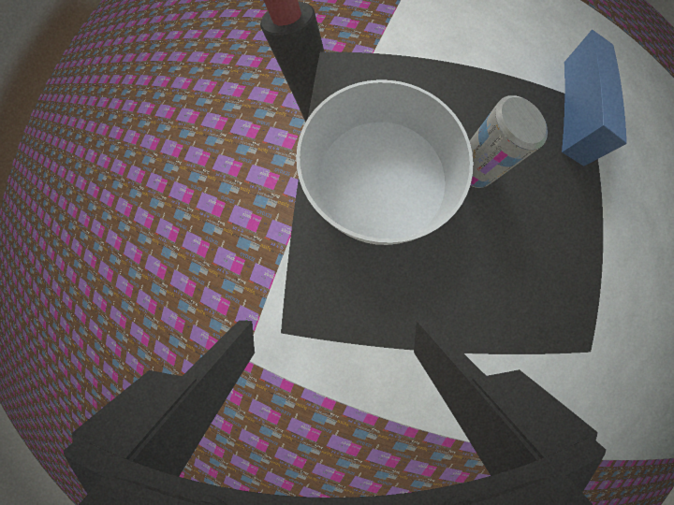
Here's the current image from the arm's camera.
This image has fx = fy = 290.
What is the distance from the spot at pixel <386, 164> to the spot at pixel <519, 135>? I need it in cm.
16.7
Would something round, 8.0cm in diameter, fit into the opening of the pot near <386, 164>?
Yes.
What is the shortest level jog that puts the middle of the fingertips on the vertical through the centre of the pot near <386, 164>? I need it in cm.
14.0
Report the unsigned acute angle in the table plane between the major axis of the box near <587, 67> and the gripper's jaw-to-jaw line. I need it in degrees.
69
